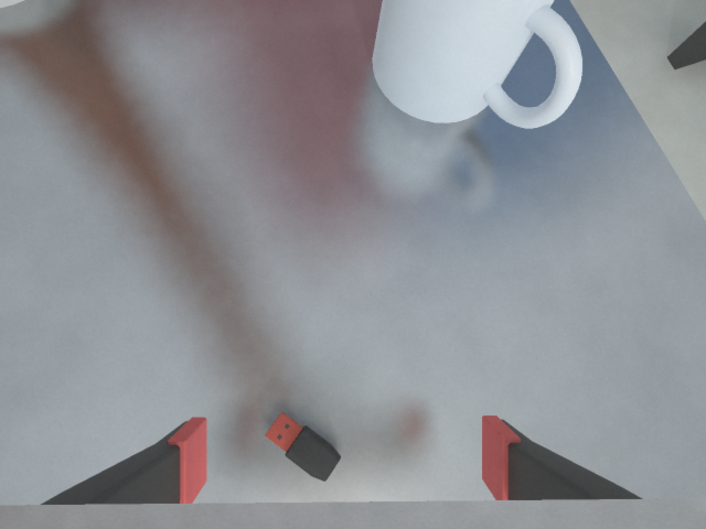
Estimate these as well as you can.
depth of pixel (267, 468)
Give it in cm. ~19.3 centimetres
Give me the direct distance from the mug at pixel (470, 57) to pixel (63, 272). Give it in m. ~0.216 metres
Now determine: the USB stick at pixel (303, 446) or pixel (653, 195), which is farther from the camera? Pixel (653, 195)
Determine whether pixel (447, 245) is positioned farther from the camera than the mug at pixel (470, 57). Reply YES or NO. YES
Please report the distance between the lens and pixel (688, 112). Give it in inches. ~52.9 inches
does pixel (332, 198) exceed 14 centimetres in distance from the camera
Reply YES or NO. YES
